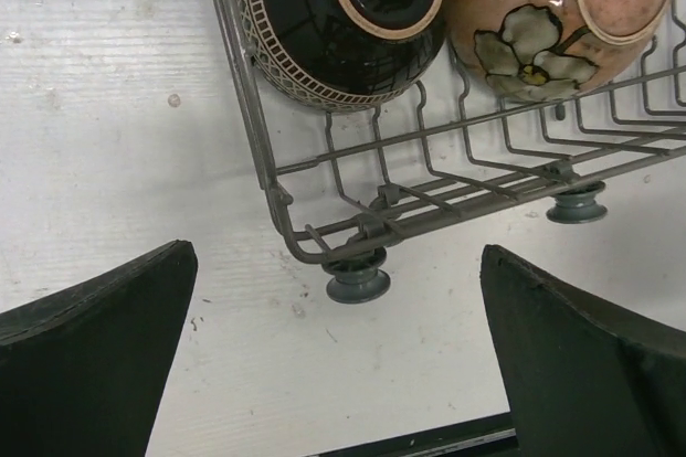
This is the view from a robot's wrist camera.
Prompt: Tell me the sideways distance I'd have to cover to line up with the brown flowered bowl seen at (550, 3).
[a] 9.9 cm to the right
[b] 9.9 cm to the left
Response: a

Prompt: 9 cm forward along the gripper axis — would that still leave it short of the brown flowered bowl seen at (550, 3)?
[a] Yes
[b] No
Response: a

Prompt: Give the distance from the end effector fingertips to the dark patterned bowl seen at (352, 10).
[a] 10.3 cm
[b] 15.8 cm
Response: a

